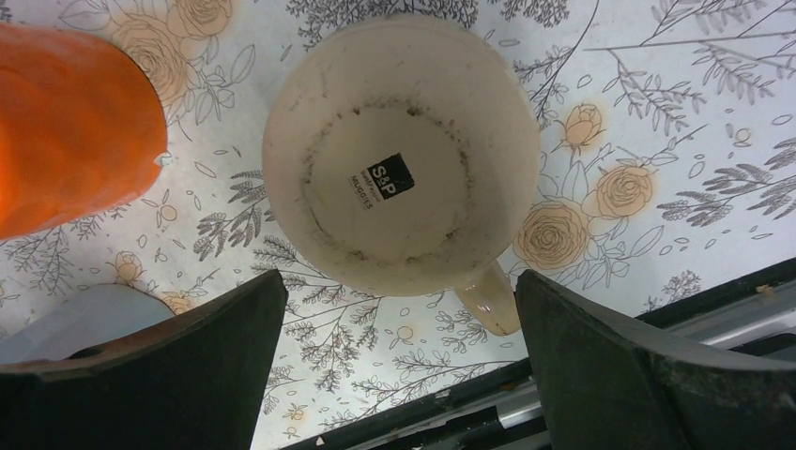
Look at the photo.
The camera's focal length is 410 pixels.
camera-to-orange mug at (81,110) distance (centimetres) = 16.0
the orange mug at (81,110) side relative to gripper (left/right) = left
